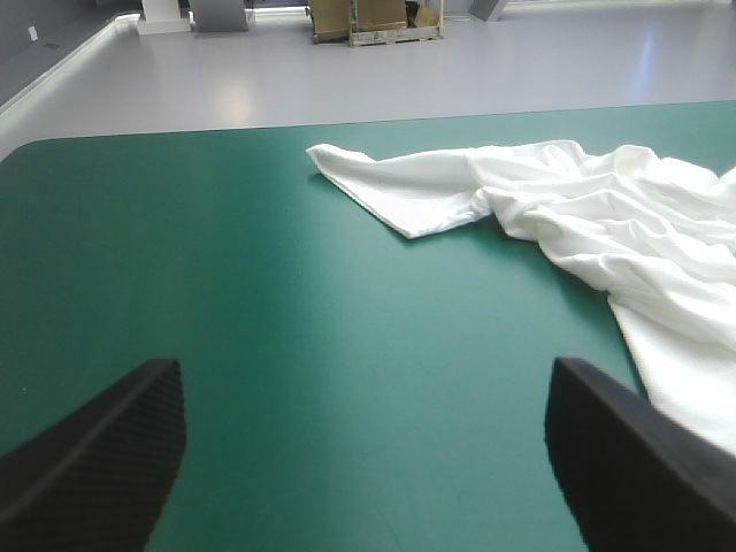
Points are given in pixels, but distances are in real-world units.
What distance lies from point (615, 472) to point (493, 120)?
2.031 feet

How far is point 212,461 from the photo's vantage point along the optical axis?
0.268m

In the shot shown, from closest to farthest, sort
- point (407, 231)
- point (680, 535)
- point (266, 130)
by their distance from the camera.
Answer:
point (680, 535) < point (407, 231) < point (266, 130)

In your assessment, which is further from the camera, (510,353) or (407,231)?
(407,231)

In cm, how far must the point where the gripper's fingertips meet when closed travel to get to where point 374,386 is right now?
19.2

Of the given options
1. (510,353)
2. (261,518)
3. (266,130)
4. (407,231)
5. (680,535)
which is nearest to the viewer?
(680,535)

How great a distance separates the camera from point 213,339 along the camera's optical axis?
0.342m

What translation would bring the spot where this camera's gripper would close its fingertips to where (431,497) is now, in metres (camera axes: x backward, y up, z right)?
(-0.129, -0.077, 0.028)

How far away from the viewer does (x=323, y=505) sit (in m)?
0.247

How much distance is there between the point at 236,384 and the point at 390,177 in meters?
0.273

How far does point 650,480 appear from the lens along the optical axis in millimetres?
81

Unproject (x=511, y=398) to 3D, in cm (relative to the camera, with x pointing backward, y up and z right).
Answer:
(-29.8, -7.9, 7.7)

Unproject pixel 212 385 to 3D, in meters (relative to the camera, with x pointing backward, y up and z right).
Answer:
(-0.310, -0.075, -0.082)

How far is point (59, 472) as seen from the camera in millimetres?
76

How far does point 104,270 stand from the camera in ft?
1.349

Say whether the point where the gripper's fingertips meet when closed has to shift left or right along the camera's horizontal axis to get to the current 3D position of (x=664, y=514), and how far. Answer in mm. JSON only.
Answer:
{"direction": "right", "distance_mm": 39}

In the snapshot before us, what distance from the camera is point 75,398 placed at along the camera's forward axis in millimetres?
305

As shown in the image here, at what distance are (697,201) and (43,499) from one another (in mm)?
504

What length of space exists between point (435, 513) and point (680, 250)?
262 mm

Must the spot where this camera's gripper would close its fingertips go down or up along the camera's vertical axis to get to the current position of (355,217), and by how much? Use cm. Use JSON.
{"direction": "up", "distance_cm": 5.6}

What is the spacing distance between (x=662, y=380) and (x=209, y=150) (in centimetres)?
47.7

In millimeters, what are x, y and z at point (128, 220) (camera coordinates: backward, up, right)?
(-476, 23, -195)

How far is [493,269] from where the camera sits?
1.319 feet

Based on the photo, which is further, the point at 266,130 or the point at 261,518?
the point at 266,130

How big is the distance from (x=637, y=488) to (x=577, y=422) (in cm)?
2.0

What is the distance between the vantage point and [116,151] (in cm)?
61.2

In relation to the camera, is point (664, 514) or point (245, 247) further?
point (245, 247)
